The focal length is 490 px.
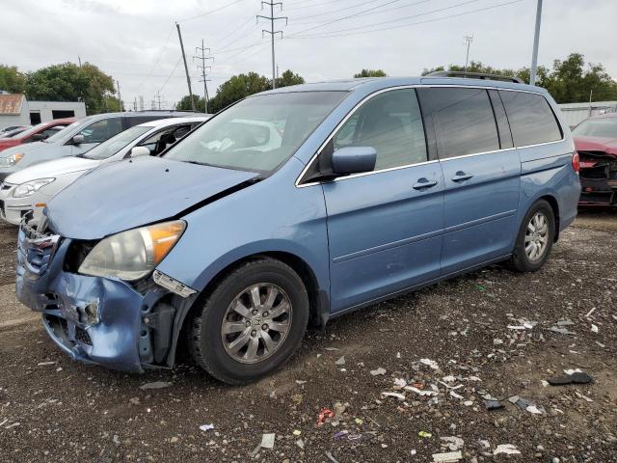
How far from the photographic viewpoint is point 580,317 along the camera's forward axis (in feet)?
13.2

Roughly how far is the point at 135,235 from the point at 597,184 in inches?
301

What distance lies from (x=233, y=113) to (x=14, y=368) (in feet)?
8.17

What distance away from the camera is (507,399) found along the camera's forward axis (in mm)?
2861

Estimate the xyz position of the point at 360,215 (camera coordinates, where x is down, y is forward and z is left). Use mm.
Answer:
(-106, 3271, -343)

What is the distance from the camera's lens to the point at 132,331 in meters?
2.58

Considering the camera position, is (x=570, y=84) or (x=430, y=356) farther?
(x=570, y=84)

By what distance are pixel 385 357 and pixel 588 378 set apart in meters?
1.27

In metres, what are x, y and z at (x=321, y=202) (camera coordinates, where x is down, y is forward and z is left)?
(-0.18, 3.09, -0.08)

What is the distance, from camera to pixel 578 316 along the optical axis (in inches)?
159

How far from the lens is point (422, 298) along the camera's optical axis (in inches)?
172

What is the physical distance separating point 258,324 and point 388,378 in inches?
35.0

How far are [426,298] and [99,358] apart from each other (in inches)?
109

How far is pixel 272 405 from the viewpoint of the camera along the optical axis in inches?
111

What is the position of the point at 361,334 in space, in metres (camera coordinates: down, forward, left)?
(0.77, 3.70, -0.40)

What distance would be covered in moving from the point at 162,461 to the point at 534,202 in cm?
398

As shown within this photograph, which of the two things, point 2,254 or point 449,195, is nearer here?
point 449,195

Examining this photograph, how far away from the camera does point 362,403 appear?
9.27ft

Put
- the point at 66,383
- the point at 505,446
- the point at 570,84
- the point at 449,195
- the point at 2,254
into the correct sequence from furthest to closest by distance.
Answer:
the point at 570,84 → the point at 2,254 → the point at 449,195 → the point at 66,383 → the point at 505,446

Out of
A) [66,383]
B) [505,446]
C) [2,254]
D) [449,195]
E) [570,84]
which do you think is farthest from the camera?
[570,84]

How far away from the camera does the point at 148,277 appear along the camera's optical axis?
2562 mm

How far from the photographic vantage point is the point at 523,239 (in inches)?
188
